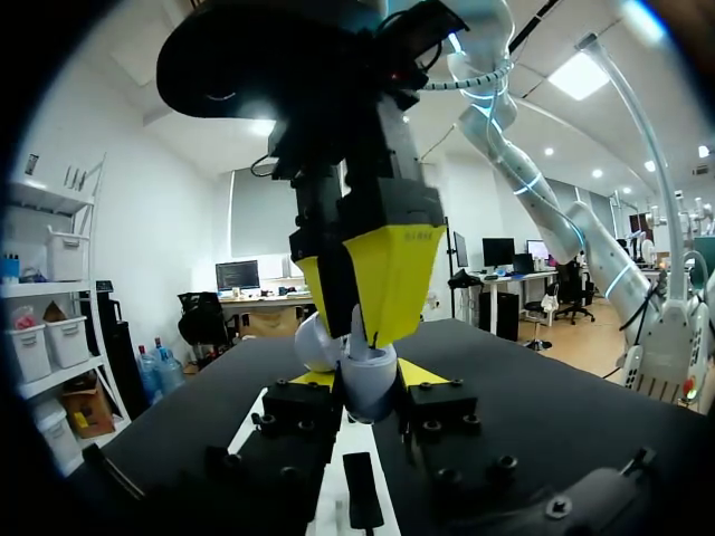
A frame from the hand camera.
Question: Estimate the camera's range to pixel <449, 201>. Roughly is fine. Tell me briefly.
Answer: Somewhere near 2.9 metres.

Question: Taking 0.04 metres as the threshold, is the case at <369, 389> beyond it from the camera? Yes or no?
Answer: yes

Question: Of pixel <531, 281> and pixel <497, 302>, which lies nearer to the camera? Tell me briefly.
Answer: Going with pixel <497, 302>.

